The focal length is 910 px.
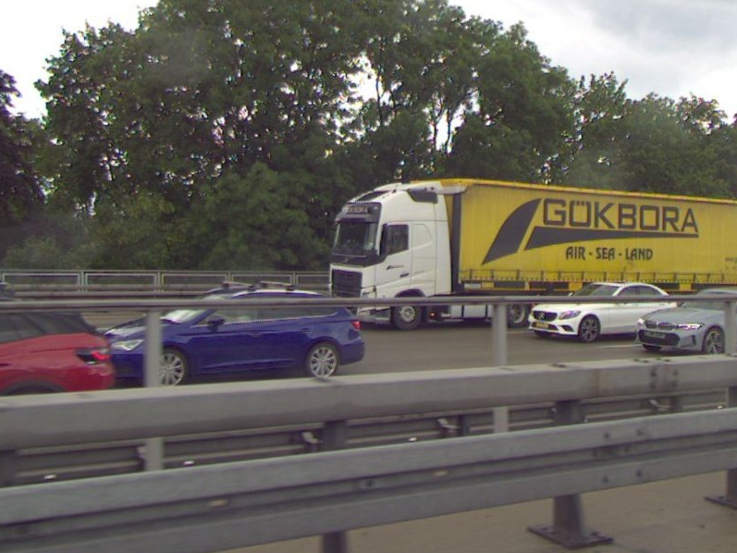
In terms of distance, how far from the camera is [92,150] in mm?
53709

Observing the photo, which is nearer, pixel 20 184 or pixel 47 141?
pixel 20 184

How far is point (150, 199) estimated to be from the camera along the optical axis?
37.7 meters

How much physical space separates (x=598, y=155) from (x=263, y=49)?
25.1 metres

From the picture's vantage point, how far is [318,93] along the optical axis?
43749 mm

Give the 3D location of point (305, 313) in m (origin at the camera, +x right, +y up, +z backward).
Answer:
(-1.02, -0.58, -14.82)

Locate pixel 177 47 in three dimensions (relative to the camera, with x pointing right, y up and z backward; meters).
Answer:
(-8.93, 10.27, -42.13)

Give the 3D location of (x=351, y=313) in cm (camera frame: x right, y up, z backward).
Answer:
(-29, -58, -1535)

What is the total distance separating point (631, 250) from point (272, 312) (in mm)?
17873

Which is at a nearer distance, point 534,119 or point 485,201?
point 485,201

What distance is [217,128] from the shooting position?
1662 inches

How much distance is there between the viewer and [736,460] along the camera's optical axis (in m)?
5.09

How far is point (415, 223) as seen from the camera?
2508cm

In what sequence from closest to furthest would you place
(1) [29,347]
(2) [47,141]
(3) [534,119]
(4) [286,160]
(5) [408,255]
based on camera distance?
(1) [29,347], (5) [408,255], (4) [286,160], (3) [534,119], (2) [47,141]

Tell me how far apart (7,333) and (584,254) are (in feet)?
72.4

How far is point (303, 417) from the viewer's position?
373 cm

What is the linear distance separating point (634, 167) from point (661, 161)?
1622 millimetres

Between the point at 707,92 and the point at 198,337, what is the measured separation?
223 feet

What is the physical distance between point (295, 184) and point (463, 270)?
16131 millimetres

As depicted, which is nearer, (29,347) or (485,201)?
(29,347)

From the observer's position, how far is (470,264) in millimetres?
26012

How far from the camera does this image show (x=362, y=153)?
42.5m

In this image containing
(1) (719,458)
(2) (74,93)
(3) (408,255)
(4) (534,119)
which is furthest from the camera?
(2) (74,93)
